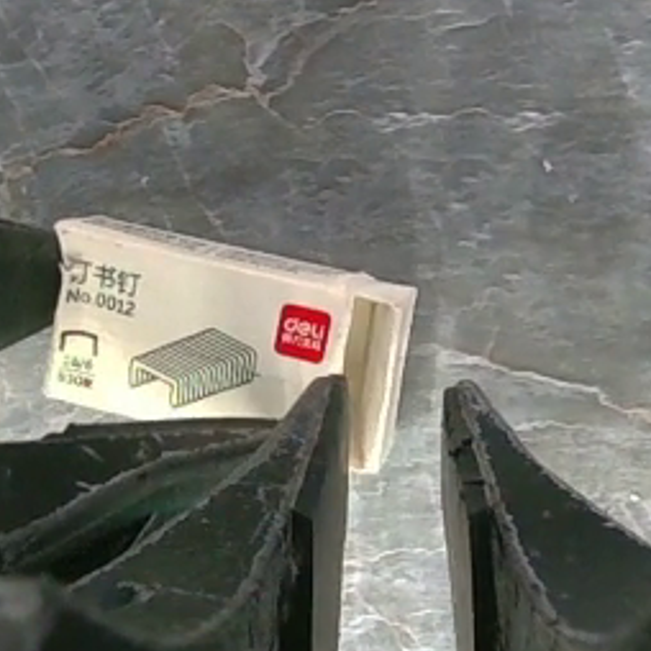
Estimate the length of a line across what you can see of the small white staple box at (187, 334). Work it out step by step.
Real span ≈ 5.9 cm
Opposite edges: (60, 306), (401, 381)
Span in the image = √((401 - 60)² + (381 - 306)²) = 349 px
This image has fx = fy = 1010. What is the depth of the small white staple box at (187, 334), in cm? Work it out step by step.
Depth = focal length × real span / span in the image = 1010 × 5.9 / 349 = 17.1 cm
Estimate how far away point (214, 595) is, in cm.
7.5
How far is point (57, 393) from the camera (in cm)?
17.3
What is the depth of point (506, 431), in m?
0.122
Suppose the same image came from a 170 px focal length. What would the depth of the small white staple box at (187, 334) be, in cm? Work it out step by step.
Depth = focal length × real span / span in the image = 170 × 5.9 / 349 = 2.9 cm
